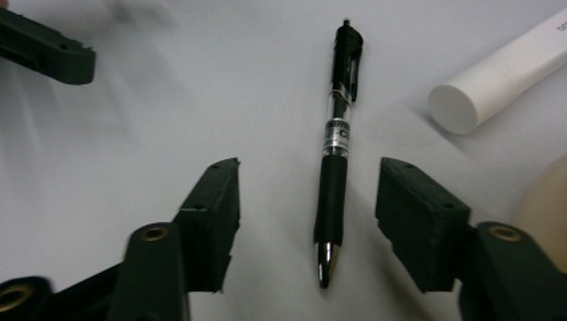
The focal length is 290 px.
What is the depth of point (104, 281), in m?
0.061
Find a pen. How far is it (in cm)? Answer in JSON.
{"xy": [328, 236], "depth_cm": 11.3}
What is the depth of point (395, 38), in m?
0.171
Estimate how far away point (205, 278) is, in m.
0.071
